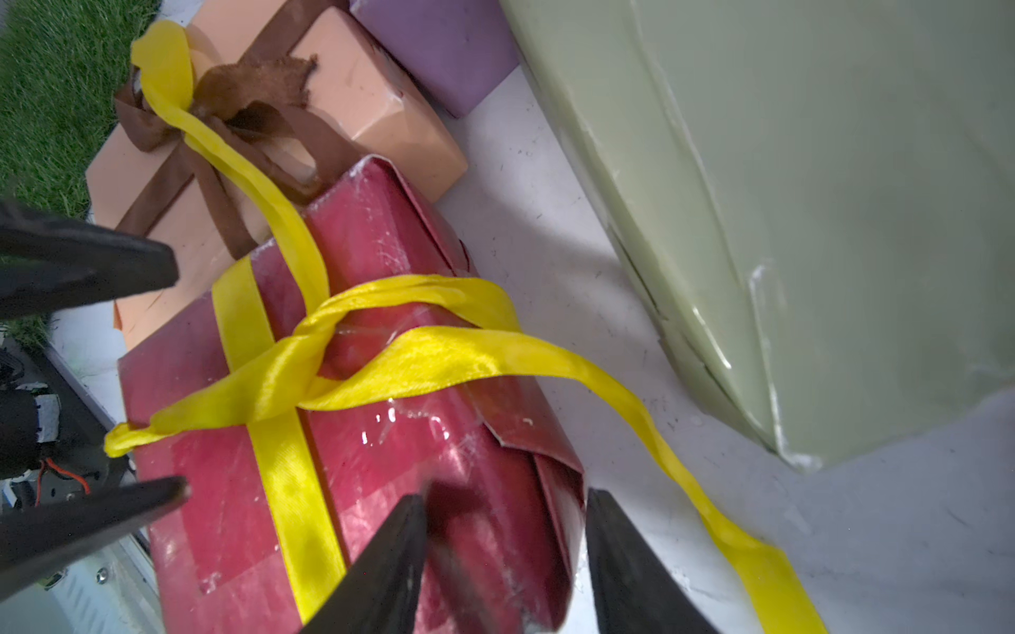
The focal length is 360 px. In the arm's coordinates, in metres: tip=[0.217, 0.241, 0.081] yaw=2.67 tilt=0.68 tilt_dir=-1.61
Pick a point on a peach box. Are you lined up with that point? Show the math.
Peach box: at (373, 99)
Spot straight below the gripper: (503, 513)
Gap right in the image ≈ -0.048 m
Gap up in the image ≈ 0.123 m
Image right, in the arm's axes = (cos(yaw), sin(yaw)) = (cos(2.67), sin(2.67)) = (-0.891, 0.454)
Image up, in the arm's axes = (-sin(yaw), cos(yaw)) = (-0.454, -0.891)
Move = gap right × image right + gap up × image up = -0.048 × (-0.891, 0.454) + 0.123 × (-0.454, -0.891) = (-0.013, -0.131) m
Target = tip + move = (0.217, 0.241) + (-0.013, -0.131) = (0.204, 0.110) m
Distance to move = √((-0.013)² + (-0.131)²) = 0.132 m
Lined up (within 0.02 m)? 0.132 ≥ 0.02, so no
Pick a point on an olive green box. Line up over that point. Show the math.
Olive green box: at (823, 220)
Spot straight below the gripper: (503, 513)
Gap right in the image ≈ 0.076 m
Gap up in the image ≈ 0.067 m
Image right, in the arm's axes = (cos(yaw), sin(yaw)) = (cos(2.67), sin(2.67)) = (-0.891, 0.454)
Image up, in the arm's axes = (-sin(yaw), cos(yaw)) = (-0.454, -0.891)
Move = gap right × image right + gap up × image up = 0.076 × (-0.891, 0.454) + 0.067 × (-0.454, -0.891) = (-0.098, -0.025) m
Target = tip + move = (0.217, 0.241) + (-0.098, -0.025) = (0.119, 0.216) m
Distance to move = √((-0.098)² + (-0.025)²) = 0.101 m
Lined up before moving (within 0.02 m)? 0.101 ≥ 0.02, so no
